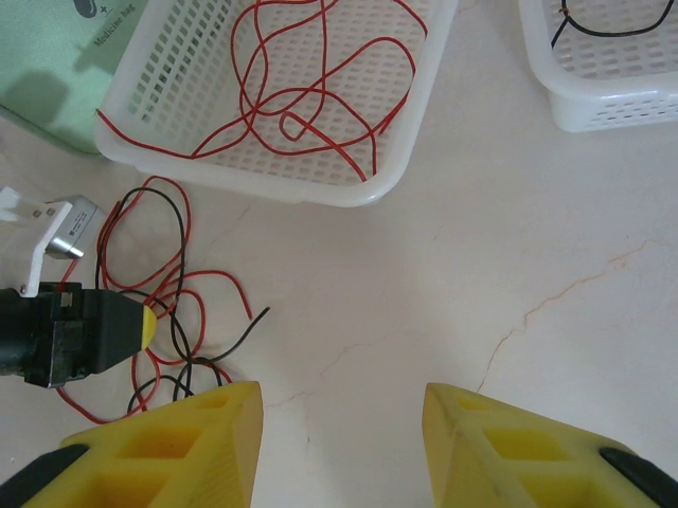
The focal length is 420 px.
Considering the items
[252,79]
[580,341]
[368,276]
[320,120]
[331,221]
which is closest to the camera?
[580,341]

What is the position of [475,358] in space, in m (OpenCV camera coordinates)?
(0.103, 0.078, 0.310)

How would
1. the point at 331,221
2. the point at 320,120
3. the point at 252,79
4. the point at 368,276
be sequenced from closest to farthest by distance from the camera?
the point at 368,276, the point at 331,221, the point at 320,120, the point at 252,79

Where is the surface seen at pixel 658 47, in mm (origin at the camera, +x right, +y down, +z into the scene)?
(257, -166, 330)

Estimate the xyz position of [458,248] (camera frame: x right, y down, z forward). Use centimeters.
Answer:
(9.8, -0.5, 33.6)

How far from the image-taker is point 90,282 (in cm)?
42.9

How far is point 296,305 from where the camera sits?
36.0cm

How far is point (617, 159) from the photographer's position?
1.056ft

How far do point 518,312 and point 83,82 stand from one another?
0.444m

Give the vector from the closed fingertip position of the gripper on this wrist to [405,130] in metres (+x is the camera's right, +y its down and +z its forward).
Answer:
(0.041, -0.111, 0.167)

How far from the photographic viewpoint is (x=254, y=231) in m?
0.392

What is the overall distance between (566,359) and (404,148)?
0.620ft

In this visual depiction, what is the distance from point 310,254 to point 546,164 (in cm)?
20.9

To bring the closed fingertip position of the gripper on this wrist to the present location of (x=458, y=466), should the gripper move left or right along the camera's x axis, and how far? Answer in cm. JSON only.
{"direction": "right", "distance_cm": 1.9}

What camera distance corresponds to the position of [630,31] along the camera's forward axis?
340mm

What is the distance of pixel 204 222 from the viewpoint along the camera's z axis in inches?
16.15

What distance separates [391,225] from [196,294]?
19.1 centimetres

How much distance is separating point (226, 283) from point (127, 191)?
6.67 inches

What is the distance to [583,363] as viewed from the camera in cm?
29.0

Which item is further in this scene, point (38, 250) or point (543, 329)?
point (543, 329)

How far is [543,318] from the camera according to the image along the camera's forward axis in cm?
30.5

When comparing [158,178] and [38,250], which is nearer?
[38,250]

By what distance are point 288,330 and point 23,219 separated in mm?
212

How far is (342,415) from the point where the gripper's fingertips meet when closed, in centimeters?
24.8

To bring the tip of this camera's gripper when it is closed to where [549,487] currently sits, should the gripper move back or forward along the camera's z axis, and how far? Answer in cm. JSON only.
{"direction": "back", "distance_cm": 3.5}

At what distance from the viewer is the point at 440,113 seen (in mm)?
373

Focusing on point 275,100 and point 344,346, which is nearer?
point 344,346
